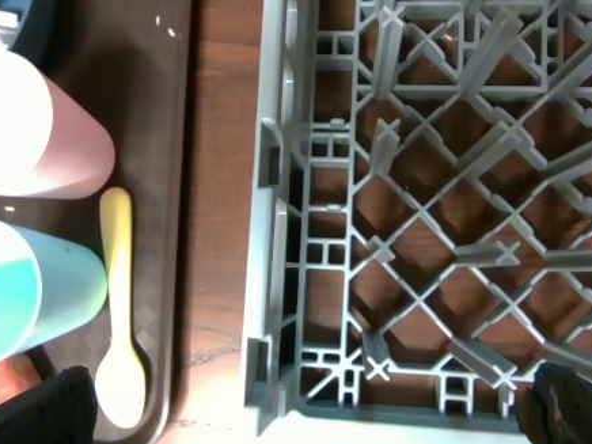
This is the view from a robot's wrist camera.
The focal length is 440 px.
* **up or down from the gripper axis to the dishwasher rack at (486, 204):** down
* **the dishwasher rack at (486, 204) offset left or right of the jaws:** 4.5 in right
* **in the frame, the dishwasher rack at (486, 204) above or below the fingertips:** above
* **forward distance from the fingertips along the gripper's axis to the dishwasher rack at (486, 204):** 7.5 in
